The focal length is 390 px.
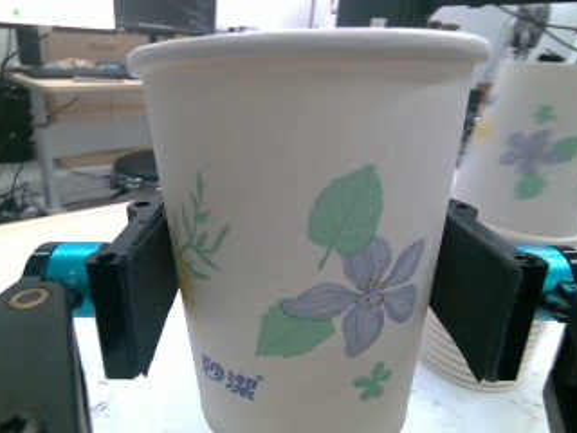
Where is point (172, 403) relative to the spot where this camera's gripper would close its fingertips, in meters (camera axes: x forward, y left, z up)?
(0.090, 0.064, -0.092)

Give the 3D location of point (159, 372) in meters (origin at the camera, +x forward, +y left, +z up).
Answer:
(0.222, 0.075, -0.090)

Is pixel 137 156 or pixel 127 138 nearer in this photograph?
pixel 137 156

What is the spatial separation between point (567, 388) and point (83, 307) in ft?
0.296

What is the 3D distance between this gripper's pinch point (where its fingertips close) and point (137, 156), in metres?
1.297

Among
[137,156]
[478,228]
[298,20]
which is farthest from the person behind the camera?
[298,20]

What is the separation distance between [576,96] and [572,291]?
0.476ft

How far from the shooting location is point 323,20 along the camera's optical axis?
316.4cm

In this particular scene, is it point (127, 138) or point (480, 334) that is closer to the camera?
point (480, 334)

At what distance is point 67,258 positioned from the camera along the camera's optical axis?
0.077 m

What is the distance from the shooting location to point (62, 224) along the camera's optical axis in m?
0.368

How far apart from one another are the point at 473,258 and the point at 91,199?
2.136 m

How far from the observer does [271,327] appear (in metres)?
0.073

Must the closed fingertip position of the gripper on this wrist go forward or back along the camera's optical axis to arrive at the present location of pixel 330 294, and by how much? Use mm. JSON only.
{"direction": "back", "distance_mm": 43}

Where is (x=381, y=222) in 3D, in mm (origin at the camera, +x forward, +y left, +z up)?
(68, -16, -1)

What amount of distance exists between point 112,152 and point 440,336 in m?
2.152

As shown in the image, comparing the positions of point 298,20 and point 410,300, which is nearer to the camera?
point 410,300

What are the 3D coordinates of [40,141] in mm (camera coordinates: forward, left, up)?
(1539, 1022, 309)

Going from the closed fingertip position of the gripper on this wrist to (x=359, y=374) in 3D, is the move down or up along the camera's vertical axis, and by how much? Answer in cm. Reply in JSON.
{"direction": "down", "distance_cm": 2.4}

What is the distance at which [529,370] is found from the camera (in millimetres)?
259

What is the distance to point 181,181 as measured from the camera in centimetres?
7.1

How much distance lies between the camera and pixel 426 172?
0.228 ft

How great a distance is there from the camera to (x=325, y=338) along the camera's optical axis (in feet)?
0.243

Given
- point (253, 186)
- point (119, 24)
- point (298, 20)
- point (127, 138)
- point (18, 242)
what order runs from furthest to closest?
1. point (298, 20)
2. point (127, 138)
3. point (119, 24)
4. point (18, 242)
5. point (253, 186)

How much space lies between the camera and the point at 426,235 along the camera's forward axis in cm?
7.6

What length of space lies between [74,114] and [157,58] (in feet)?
7.218
